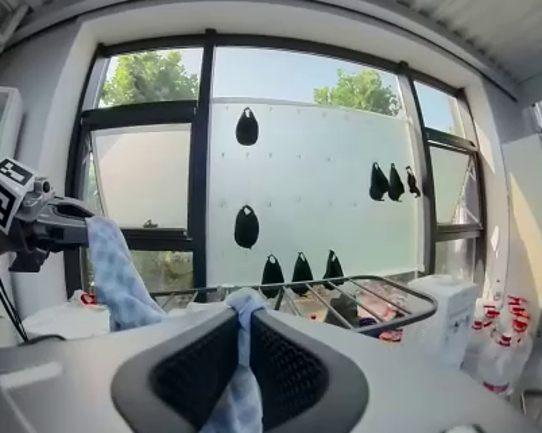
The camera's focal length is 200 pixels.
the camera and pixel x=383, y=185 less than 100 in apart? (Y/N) Y
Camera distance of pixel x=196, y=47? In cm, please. 118.0 cm
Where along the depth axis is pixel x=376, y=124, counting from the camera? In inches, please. 55.5 in
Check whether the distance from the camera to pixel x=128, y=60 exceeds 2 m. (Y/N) N
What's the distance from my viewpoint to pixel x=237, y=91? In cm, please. 123.9 cm
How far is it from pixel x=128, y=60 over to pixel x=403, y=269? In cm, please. 267.2 cm
